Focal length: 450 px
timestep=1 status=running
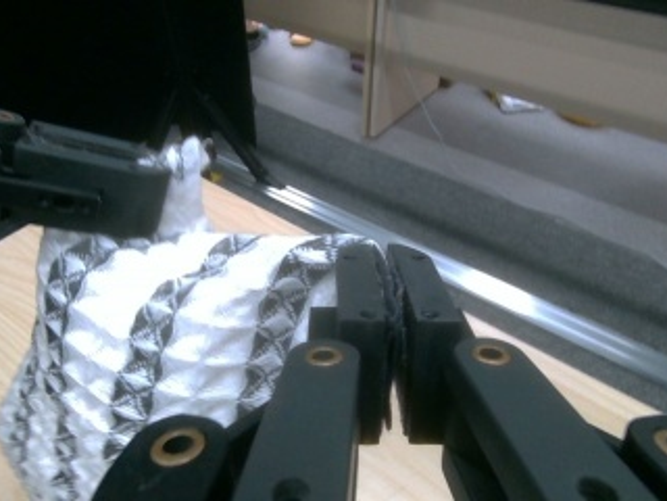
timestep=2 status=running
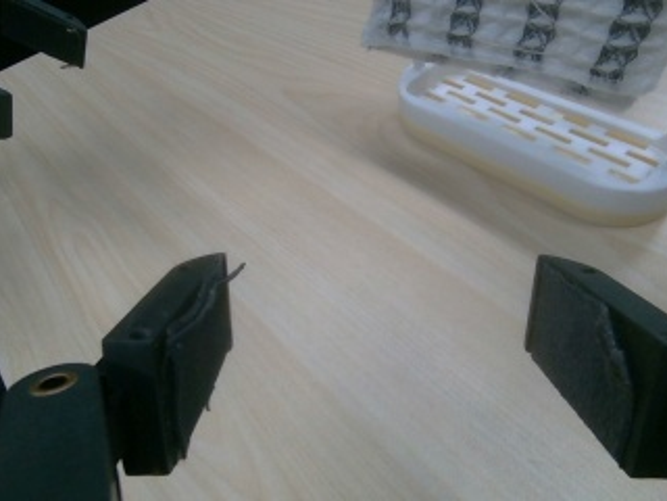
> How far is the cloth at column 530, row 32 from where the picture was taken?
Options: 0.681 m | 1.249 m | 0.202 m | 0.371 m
0.202 m
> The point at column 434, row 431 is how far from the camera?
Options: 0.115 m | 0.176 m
0.176 m
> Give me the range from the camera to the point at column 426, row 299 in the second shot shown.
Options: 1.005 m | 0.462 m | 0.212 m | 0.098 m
0.212 m
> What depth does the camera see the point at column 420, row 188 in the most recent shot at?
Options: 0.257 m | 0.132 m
0.257 m
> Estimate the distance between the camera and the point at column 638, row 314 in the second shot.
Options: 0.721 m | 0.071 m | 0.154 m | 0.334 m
0.071 m
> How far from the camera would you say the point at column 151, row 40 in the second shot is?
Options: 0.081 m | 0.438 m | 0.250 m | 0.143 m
0.438 m
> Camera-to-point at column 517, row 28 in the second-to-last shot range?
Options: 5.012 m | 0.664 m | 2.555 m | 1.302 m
1.302 m
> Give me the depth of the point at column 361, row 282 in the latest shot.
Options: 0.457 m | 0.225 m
0.225 m
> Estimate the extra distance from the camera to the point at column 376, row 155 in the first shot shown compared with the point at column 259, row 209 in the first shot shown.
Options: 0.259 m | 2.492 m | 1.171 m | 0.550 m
1.171 m
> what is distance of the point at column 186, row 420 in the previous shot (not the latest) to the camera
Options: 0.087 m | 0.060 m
0.060 m
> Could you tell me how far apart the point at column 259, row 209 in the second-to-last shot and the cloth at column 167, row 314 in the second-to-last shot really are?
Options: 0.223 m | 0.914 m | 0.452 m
0.452 m
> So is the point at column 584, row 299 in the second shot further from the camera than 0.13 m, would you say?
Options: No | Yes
No
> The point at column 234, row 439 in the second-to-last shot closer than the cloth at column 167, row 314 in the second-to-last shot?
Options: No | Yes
Yes
